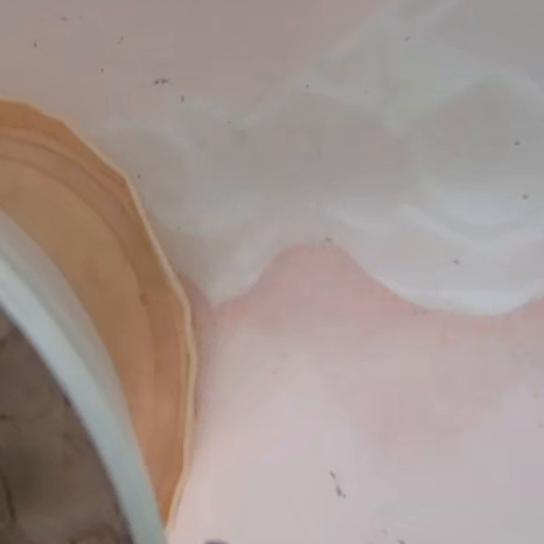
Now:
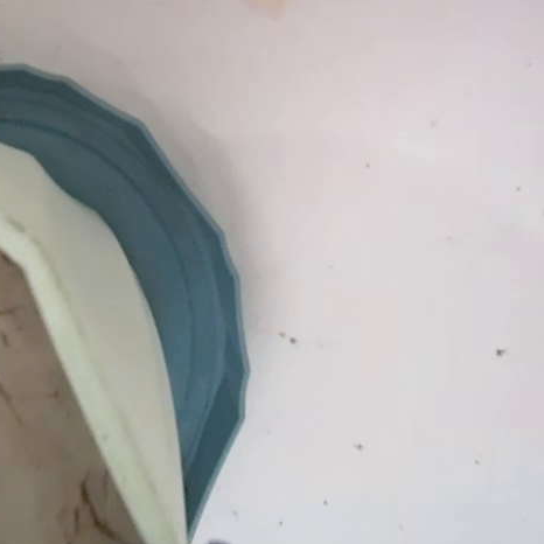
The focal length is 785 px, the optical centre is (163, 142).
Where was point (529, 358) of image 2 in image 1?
out of view
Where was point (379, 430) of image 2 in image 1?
out of view
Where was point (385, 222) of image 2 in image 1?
out of view
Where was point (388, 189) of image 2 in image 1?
out of view
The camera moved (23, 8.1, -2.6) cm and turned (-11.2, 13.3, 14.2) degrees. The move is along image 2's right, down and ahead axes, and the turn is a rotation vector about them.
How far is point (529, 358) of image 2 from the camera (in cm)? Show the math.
Same point in image 1: out of view, so can't triangulate
Estimated depth ≈ 20.8 cm
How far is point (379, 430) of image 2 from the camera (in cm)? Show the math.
Same point in image 1: out of view, so can't triangulate
Estimated depth ≈ 21.0 cm
